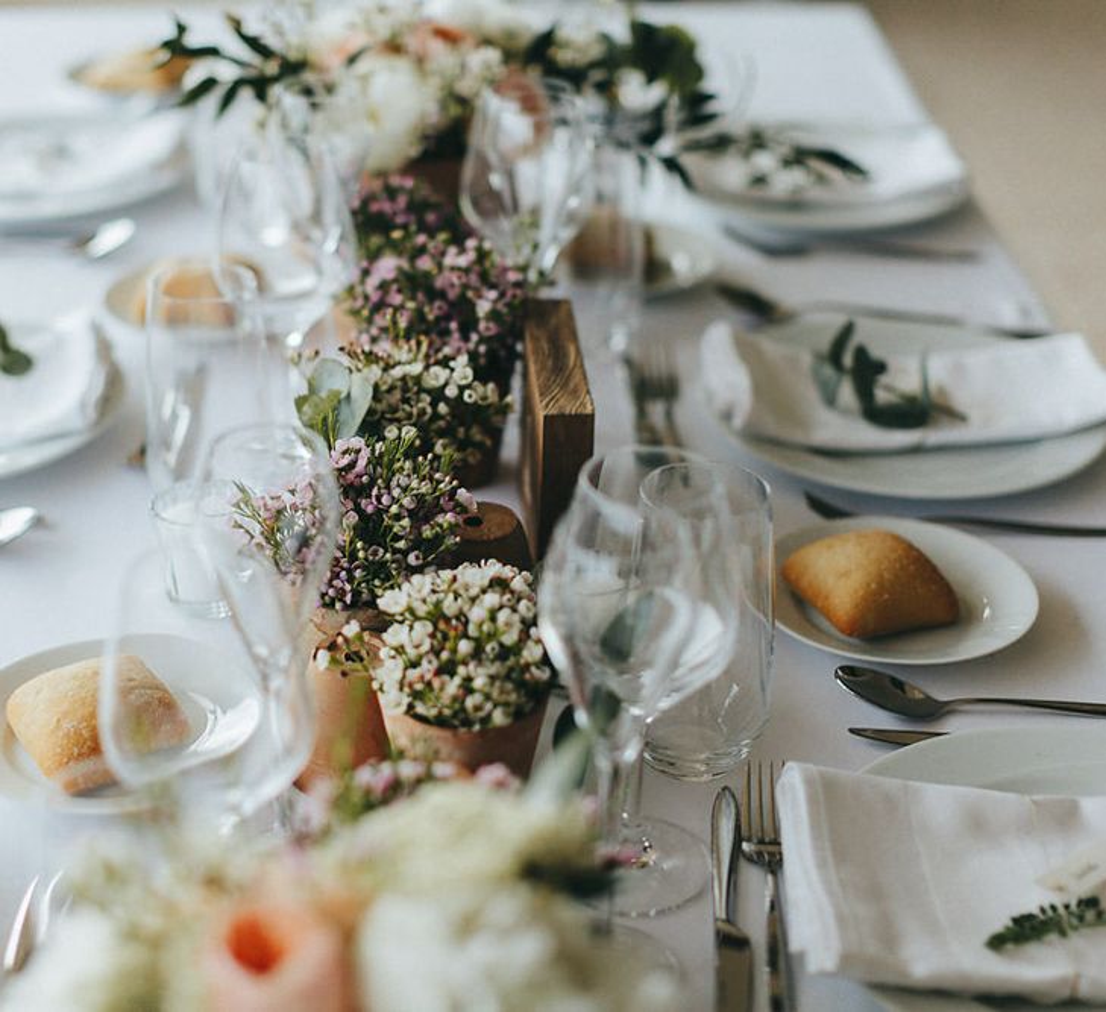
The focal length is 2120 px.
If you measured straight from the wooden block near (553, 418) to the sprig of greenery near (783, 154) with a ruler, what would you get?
About 62.0 cm.
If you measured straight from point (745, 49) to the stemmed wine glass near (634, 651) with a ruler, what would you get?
About 122.9 cm.
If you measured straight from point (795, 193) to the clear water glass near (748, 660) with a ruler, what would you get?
About 67.7 cm.
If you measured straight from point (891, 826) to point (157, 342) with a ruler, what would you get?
About 50.2 cm.
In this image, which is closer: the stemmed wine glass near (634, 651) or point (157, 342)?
the stemmed wine glass near (634, 651)
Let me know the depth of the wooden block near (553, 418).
Approximately 112.9 cm.
